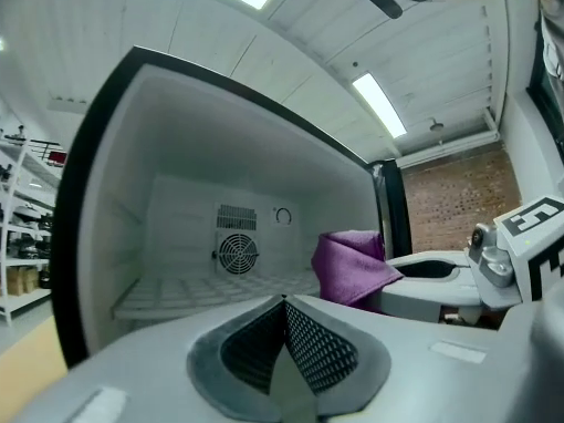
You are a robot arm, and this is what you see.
Input: Hey, how wide's the round fan grille? Answer in a sentence.
Output: It's about 7.9 cm across.
Input: What's the depth to the round fan grille? Tell me briefly.
Output: Roughly 32.2 cm.
Input: What's the z-distance of the cloth at (348, 264) from the camera? Tell me briefly.
Output: 14.5 cm, roughly.
